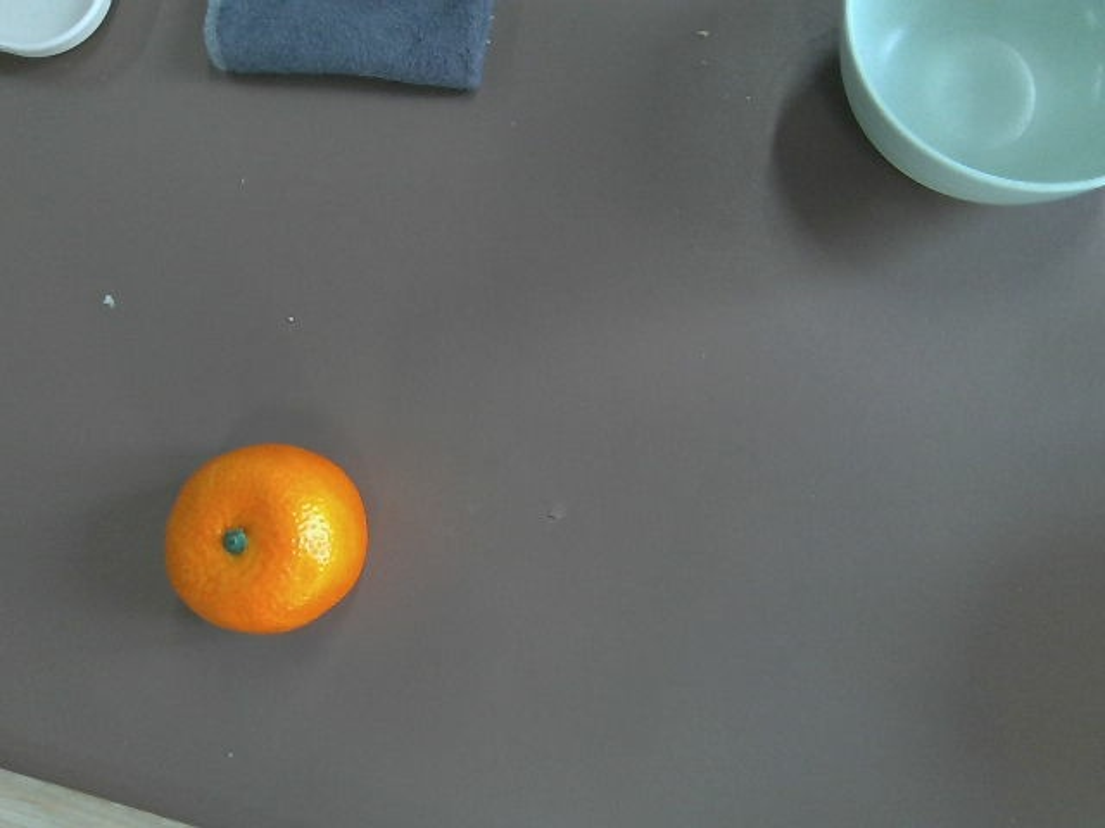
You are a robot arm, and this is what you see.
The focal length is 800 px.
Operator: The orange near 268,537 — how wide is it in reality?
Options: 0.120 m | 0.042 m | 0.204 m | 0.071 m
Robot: 0.071 m
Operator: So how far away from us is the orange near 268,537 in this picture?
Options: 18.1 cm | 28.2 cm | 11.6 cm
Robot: 28.2 cm
